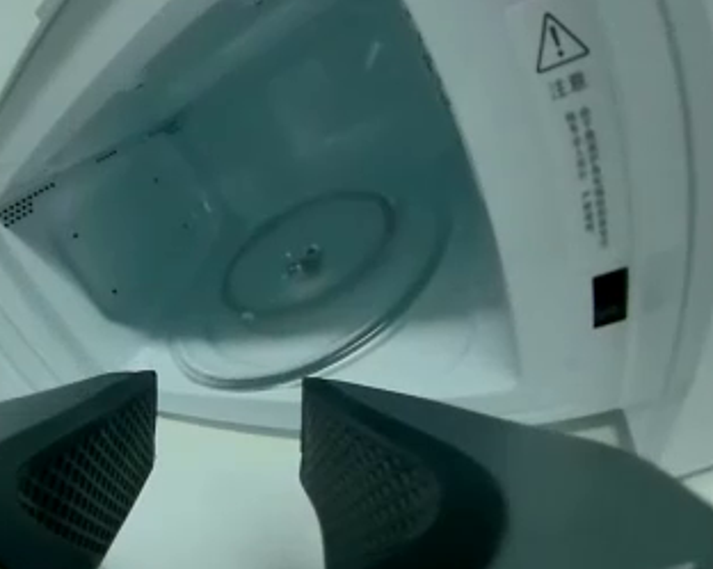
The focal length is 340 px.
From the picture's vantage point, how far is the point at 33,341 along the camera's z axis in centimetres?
18.7

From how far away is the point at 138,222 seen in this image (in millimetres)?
296

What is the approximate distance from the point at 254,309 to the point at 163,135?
9.33 inches

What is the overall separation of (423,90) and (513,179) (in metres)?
0.243

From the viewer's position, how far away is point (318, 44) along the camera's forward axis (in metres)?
0.275

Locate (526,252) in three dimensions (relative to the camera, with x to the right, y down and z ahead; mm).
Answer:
(52, -8, 108)

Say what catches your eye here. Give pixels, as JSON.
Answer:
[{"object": "round glass turntable plate", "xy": [305, 275]}]

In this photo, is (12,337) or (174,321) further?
(174,321)

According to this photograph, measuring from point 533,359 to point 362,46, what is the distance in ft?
0.915

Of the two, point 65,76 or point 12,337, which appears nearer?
point 65,76

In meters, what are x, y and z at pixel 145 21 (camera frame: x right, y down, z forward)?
(-0.060, -0.080, 0.072)

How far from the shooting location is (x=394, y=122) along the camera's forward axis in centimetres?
31.7

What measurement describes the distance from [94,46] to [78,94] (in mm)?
23

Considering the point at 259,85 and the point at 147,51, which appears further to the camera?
the point at 259,85

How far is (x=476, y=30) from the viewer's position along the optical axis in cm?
7.3

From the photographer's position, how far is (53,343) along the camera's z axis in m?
0.203

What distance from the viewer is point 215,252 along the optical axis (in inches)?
15.19

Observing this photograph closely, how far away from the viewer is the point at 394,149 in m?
0.336
